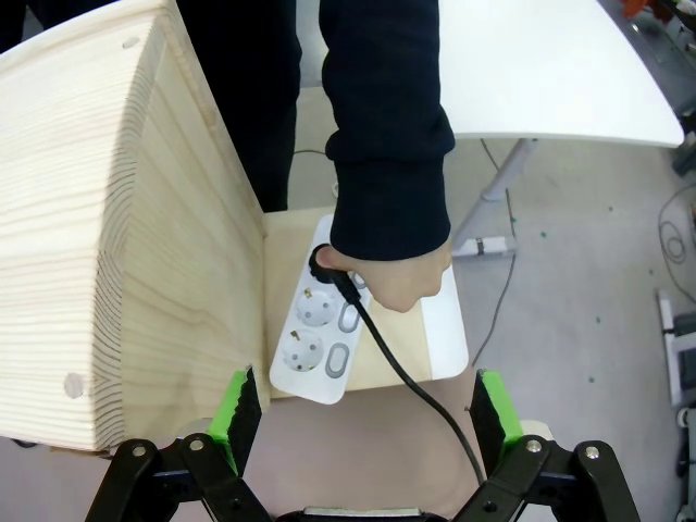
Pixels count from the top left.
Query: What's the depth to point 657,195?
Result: 61.0 in.
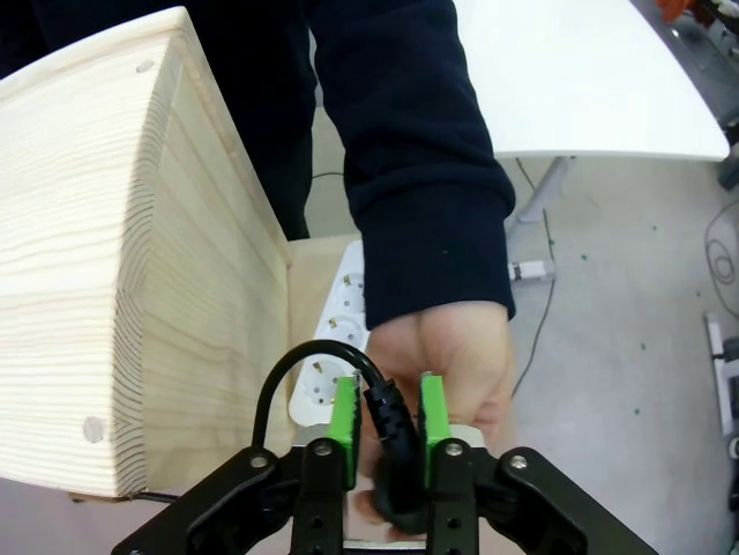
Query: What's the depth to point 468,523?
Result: 3.0 in.
